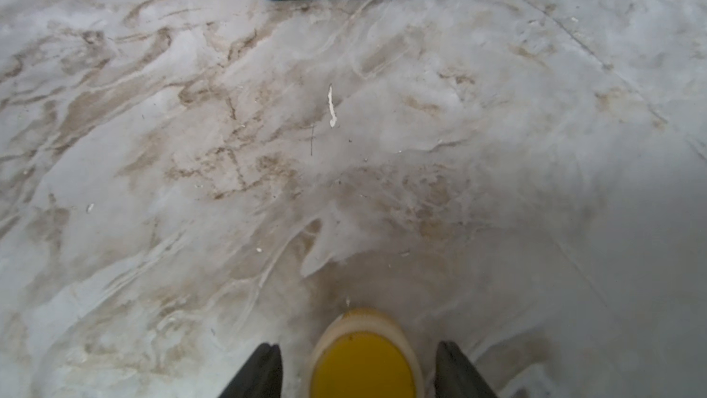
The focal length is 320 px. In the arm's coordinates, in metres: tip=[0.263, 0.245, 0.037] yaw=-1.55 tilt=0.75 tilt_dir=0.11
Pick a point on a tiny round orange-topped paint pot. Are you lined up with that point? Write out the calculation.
Tiny round orange-topped paint pot: pixel (363, 392)
Where the gripper would land if lowered straight down: (360, 359)
Gap right in the image: about 0.001 m
Gap up in the image: about -0.007 m
Image right, in the arm's axes = (cos(yaw), sin(yaw)) = (cos(-1.55), sin(-1.55)) = (0.021, -1.000)
Image up, in the arm's axes = (-sin(yaw), cos(yaw)) = (1.000, 0.021)
Move = gap right * image right + gap up * image up = 0.001 * (0.021, -1.000) + (-0.007) * (1.000, 0.021) = (-0.007, -0.001) m
Target = tip + move = (0.263, 0.245) + (-0.007, -0.001) = (0.256, 0.244) m
Length of the move = sqrt((-0.007)^2 + (-0.001)^2) = 0.007 m
Lined up (within 0.02 m)? 0.007 < 0.02, so yes
